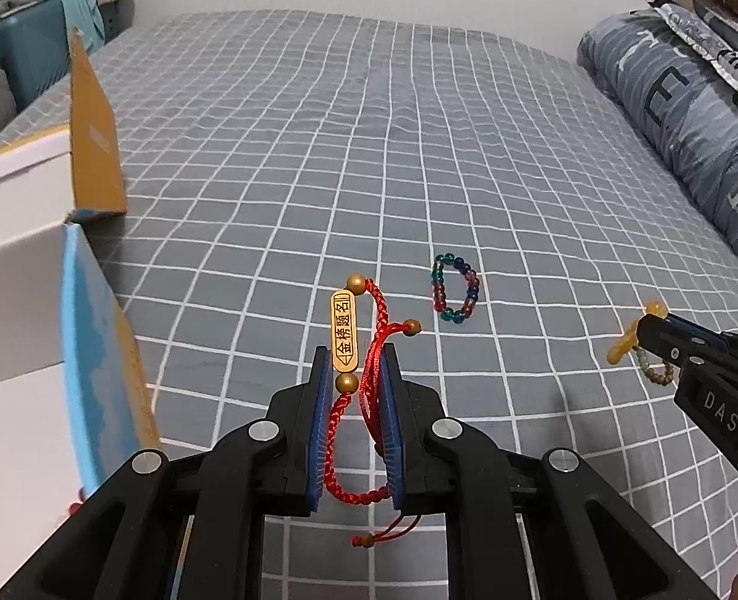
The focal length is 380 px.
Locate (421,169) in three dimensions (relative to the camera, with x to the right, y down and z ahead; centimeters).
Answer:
(6.9, -16.6, 46.5)

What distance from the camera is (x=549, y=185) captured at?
19.74 inches

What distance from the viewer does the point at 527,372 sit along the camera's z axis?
278 millimetres

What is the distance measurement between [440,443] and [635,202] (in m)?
0.65

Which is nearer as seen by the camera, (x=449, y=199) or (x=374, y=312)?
(x=374, y=312)

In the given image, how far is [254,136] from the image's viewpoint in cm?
47.9

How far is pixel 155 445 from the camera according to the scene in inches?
7.77

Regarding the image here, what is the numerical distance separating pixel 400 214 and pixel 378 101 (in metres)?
0.33

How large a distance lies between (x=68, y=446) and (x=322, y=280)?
0.24 meters

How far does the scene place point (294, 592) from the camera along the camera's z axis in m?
0.17

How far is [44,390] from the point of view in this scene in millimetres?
202

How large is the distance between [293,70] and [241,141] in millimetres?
317

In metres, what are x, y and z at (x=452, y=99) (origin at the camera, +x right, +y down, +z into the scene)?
(0.167, -0.385, 0.653)

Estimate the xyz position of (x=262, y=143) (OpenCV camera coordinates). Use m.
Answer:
(-0.143, -0.211, 0.468)

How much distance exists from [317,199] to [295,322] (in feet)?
0.54

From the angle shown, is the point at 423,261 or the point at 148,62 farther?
the point at 148,62

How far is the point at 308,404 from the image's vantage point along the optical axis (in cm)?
8.8

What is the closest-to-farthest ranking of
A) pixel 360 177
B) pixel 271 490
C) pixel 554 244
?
pixel 271 490
pixel 554 244
pixel 360 177

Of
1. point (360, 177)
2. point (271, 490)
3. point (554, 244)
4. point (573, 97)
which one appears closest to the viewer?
point (271, 490)

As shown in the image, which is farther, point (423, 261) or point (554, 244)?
point (554, 244)

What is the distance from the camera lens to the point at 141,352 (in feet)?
0.80

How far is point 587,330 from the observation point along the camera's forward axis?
0.32 meters

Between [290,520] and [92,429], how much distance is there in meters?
0.13
